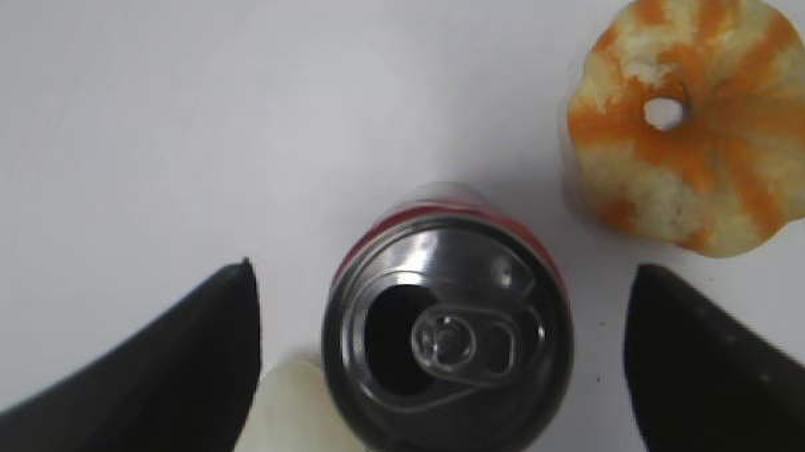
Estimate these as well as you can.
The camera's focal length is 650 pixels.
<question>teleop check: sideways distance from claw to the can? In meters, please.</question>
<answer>Right: 0.002 m</answer>
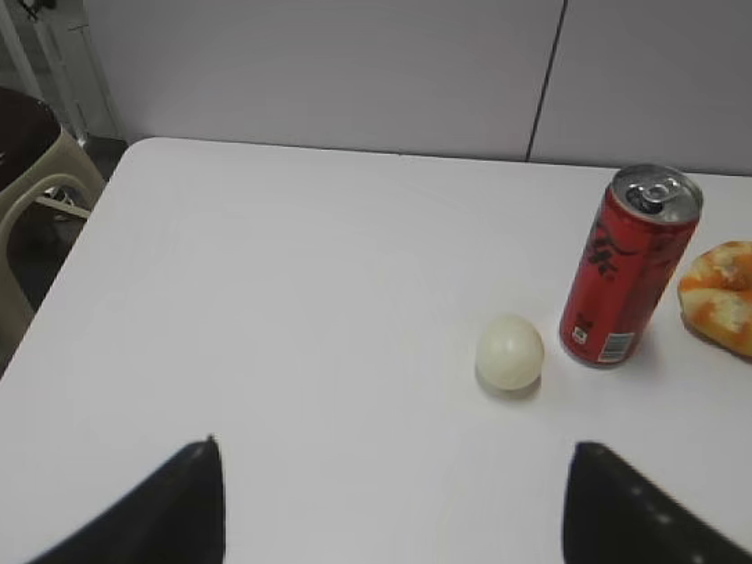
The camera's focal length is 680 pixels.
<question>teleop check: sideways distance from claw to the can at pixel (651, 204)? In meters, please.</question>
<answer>Right: 0.156 m</answer>
